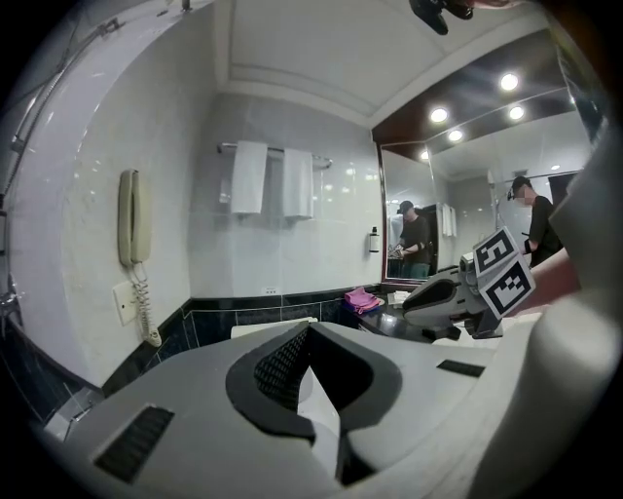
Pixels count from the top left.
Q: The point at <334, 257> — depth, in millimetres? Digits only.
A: 848
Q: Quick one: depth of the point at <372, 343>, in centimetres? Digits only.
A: 7.1
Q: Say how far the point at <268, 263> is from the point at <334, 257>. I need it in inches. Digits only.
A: 14.8
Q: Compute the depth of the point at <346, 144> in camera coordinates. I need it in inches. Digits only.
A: 34.2
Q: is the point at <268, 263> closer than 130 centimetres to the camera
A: Yes.
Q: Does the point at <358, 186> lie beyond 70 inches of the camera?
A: No.
